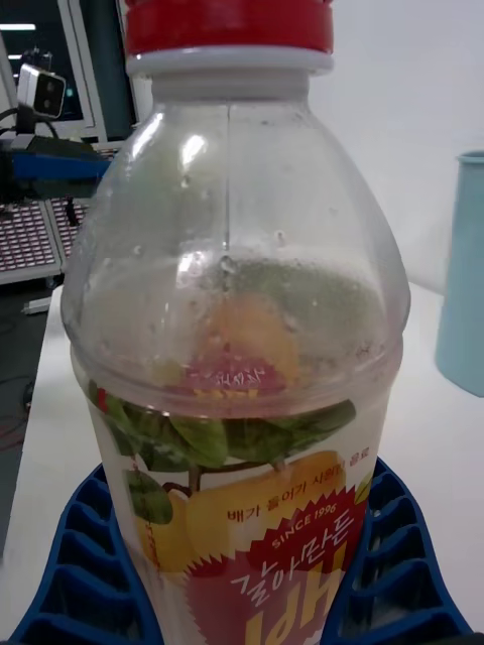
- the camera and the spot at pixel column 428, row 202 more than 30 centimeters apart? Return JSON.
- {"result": true}
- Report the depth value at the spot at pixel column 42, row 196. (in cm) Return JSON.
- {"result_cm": 42.4}
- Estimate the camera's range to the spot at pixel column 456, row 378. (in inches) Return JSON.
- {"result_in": 16.4}
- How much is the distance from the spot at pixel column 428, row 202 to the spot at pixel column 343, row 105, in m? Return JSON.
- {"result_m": 0.288}
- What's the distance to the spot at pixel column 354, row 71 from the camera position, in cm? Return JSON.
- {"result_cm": 71.1}
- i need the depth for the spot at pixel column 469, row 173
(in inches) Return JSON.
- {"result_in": 13.7}
